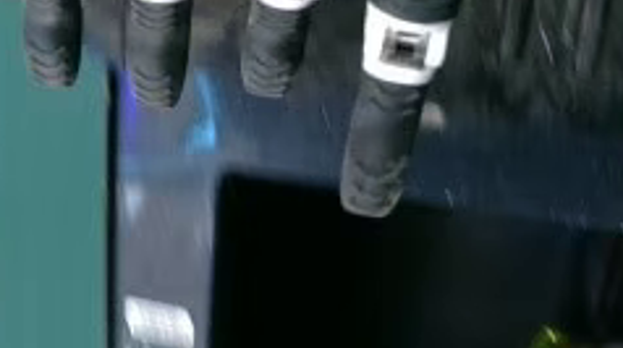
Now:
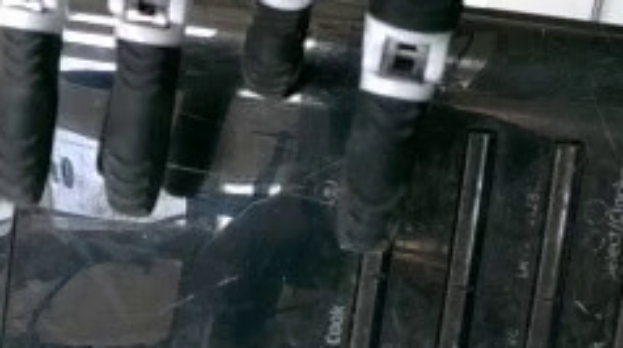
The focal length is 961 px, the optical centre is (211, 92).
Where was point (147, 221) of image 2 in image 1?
out of view
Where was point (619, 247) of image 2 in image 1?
out of view
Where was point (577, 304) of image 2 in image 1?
out of view
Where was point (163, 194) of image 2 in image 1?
out of view
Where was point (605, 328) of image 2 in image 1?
out of view
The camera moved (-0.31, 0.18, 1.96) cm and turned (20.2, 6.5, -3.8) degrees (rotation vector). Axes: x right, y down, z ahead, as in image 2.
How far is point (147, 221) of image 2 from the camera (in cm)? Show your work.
In image 1: out of view, so can't triangulate
Depth ≈ 16.5 cm
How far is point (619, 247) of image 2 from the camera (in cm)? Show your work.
In image 1: out of view, so can't triangulate
Depth ≈ 15.4 cm
